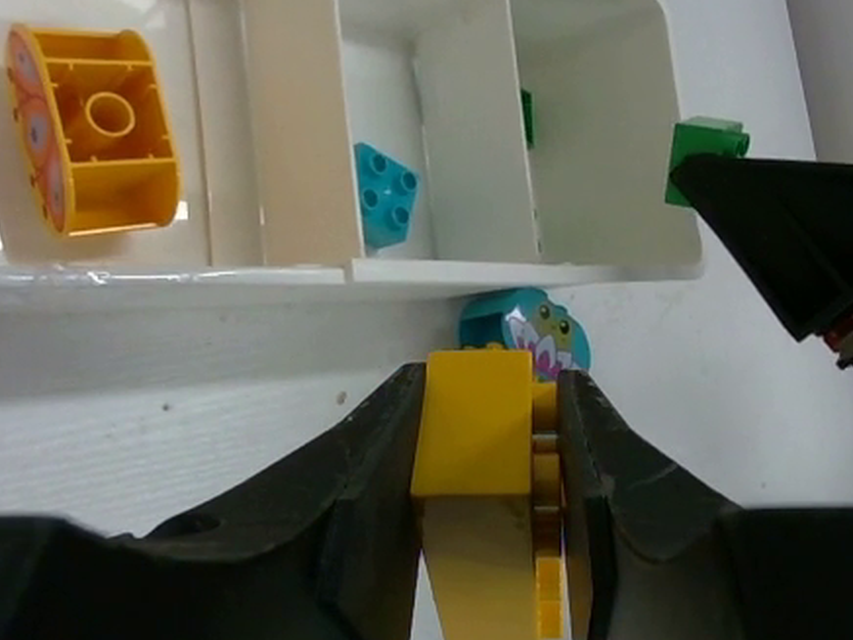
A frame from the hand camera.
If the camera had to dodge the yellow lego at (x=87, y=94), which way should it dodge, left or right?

right

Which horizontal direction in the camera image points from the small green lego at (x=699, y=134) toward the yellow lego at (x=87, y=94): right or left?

left

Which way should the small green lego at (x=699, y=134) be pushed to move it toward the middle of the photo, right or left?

left

